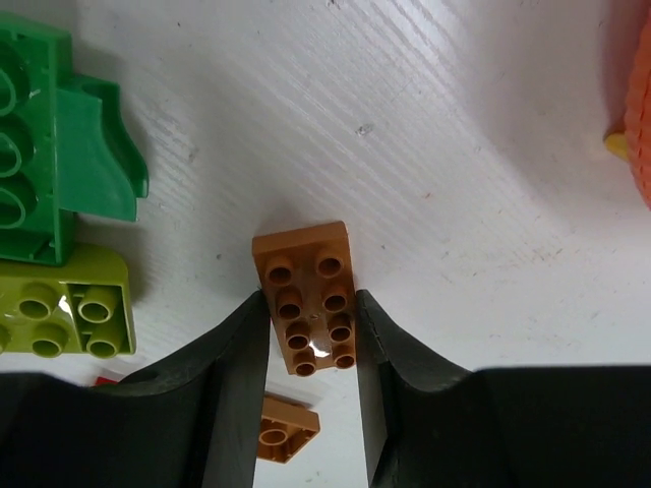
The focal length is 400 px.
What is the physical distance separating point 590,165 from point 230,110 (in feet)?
0.391

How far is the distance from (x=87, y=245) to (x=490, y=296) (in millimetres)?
150

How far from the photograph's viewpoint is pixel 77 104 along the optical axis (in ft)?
0.299

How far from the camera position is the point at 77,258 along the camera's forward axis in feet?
0.392

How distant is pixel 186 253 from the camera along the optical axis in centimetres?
13.4

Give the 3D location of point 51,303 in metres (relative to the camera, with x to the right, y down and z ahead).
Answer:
(-0.079, 0.016, 0.113)

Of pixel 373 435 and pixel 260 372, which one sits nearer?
pixel 373 435

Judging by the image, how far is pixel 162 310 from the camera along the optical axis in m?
0.147

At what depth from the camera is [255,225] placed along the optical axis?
131mm

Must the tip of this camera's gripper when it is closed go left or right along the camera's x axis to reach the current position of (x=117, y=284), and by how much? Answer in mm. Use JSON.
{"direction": "left", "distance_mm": 56}

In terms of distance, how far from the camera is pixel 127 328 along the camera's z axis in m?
0.126

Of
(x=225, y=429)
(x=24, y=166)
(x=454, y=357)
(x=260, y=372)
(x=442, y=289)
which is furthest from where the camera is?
(x=454, y=357)

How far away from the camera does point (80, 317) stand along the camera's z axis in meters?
0.123

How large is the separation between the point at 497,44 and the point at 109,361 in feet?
0.572

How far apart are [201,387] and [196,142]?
0.071 meters

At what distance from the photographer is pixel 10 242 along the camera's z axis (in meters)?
0.111

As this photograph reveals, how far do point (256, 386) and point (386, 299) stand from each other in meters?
0.064

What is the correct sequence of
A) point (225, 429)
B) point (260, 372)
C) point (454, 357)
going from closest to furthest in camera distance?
point (225, 429)
point (260, 372)
point (454, 357)

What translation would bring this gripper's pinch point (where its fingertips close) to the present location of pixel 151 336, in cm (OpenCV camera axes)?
(-6.2, 1.5, 0.4)

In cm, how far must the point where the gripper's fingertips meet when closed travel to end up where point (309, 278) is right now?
1.6

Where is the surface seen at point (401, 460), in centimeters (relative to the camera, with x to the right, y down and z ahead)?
(1.2, 3.5, 6.5)

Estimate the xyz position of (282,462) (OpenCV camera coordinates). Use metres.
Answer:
(-0.022, 0.105, 0.194)

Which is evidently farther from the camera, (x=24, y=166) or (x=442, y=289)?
(x=442, y=289)

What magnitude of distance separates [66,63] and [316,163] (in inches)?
2.62

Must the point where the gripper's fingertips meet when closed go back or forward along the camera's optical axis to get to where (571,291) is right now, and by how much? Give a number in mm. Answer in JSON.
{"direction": "forward", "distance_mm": 21}

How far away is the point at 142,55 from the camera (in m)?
0.099

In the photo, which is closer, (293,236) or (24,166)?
(24,166)
